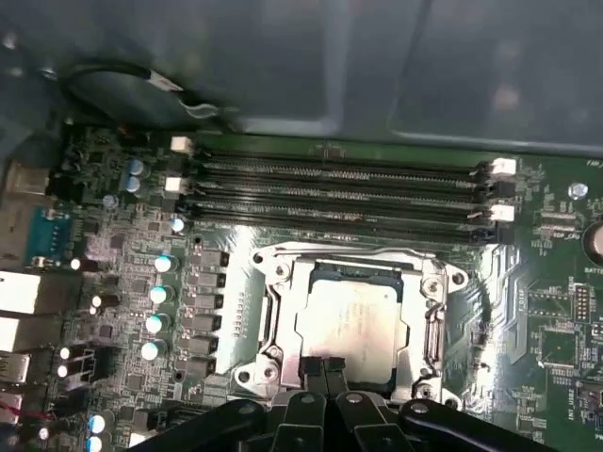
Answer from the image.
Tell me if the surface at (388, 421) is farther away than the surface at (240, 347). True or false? false
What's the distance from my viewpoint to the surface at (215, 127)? 19.3 cm.
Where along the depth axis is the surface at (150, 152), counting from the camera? The depth is 19.7 cm.
